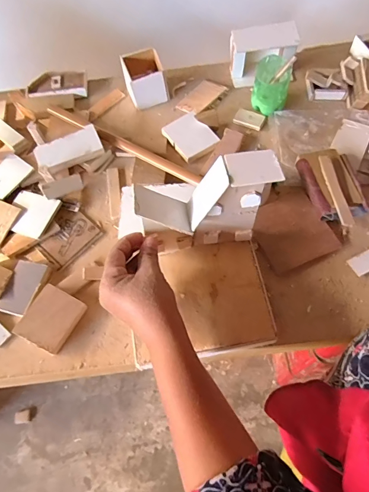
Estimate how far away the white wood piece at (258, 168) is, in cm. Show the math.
Edge pixels: (227, 171), (280, 165)
Actual size ≈ 5.4 cm
Apparent size = sqrt((280 - 227)^2 + (171 - 165)^2) = 53 px
Focal length ≈ 360 px
Distance from the camera = focal length * actual size / apparent size = 360 * 5.4 / 53 = 36.7 cm
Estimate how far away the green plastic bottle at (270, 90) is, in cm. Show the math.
Edge pixels: (278, 55), (263, 115)
Actual size ≈ 10.4 cm
Apparent size = sqrt((278 - 263)^2 + (115 - 55)^2) = 62 px
Distance from the camera = focal length * actual size / apparent size = 360 * 10.4 / 62 = 60.4 cm
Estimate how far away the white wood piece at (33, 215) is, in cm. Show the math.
Edge pixels: (12, 202), (55, 214)
Actual size ≈ 6.8 cm
Apparent size = sqrt((55 - 12)^2 + (214 - 202)^2) = 45 px
Distance from the camera = focal length * actual size / apparent size = 360 * 6.8 / 45 = 54.4 cm
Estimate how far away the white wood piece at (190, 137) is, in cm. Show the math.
Edge pixels: (176, 119), (206, 153)
Actual size ≈ 7.5 cm
Apparent size = sqrt((206 - 176)^2 + (153 - 119)^2) = 45 px
Distance from the camera = focal length * actual size / apparent size = 360 * 7.5 / 45 = 60.0 cm
